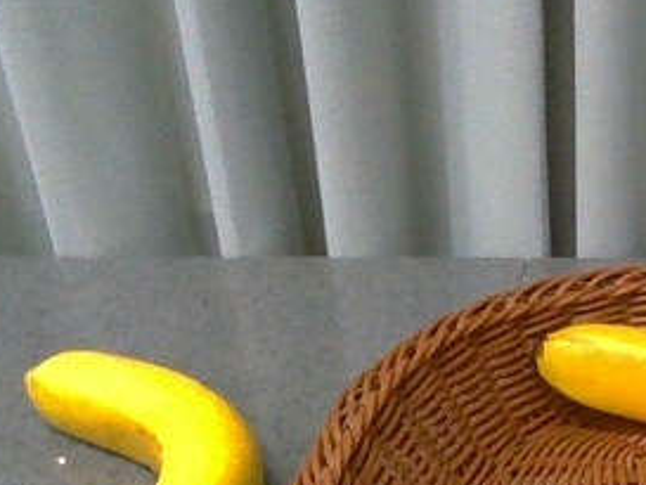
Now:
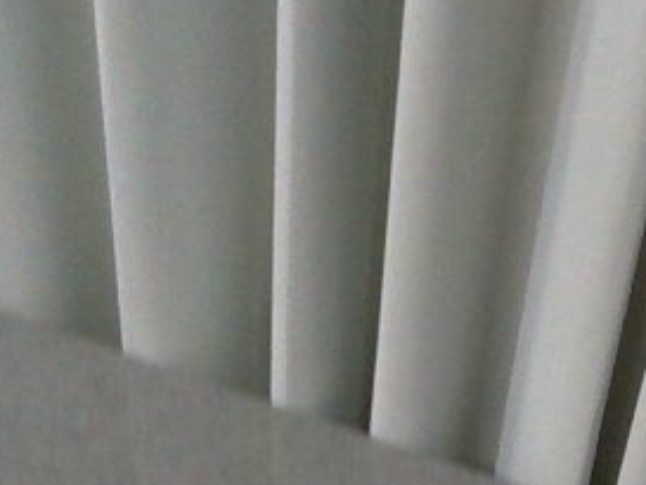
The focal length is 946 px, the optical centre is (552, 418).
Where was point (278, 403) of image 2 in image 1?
[229, 254]
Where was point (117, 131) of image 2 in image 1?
[1, 5]
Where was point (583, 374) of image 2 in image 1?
[519, 116]
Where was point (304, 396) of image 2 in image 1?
[254, 238]
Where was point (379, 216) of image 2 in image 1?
[284, 32]
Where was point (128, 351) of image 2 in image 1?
[64, 252]
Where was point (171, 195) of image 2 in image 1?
[71, 66]
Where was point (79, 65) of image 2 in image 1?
out of view
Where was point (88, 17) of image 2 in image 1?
out of view
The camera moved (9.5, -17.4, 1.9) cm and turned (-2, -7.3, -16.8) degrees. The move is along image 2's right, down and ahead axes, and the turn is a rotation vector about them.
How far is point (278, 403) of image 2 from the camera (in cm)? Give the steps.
In image 1: (229, 254)
Lens distortion: small
Corrected for the turn = (229, 254) rotated by (2, 7.3, 16.8) degrees = (419, 158)
Parallax in y = 158 − 403 = -245 px
Pixels from centre = 158 − 418 = -260 px
Depth = (focal length × move down − pixels from centre × move ahead) ÷ parallax = (946 × (-17.4) − (-260) × 1.9) ÷ (-245) = (-16460.4 − (-494)) ÷ (-245) = -15966.4 ÷ (-245) = 65.2 cm
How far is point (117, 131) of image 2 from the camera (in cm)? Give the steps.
In image 1: (1, 5)
Lens distortion: too large to triangulate
Depth by eye ≈ 57.9 cm
